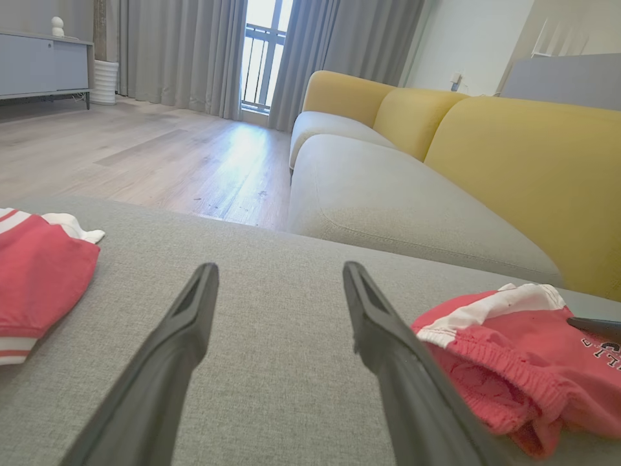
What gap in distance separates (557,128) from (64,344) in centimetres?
114.3

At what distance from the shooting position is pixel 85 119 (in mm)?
2141

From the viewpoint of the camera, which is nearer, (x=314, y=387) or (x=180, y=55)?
(x=314, y=387)

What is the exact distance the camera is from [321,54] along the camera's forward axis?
3.339 meters

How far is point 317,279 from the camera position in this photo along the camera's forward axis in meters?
0.330

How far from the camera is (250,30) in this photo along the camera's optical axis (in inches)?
131.67

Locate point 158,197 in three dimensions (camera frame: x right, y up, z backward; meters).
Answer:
(-0.655, 0.157, -1.314)

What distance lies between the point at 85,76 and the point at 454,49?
108.35 inches

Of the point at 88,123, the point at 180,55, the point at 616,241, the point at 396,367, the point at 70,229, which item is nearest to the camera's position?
the point at 396,367

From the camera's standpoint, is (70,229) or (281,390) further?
(70,229)

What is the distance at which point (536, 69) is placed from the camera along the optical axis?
1.493 m

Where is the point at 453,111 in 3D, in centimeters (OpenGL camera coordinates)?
(64.5, 54.9, -151.0)

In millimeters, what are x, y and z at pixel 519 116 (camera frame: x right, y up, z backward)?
(664, 372, -1069)

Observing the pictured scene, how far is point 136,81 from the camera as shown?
3.306m

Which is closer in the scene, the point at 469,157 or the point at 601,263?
the point at 601,263

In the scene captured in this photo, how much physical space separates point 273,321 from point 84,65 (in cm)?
294.9

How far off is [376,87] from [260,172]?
52.40 inches

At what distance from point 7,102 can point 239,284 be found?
9.490 feet

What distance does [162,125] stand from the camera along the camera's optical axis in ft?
8.158

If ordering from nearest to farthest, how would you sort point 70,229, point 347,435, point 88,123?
point 347,435 < point 70,229 < point 88,123

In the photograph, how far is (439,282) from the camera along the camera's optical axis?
0.399 metres

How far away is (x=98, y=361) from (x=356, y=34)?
377.3 cm

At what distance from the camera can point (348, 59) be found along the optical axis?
3368 millimetres
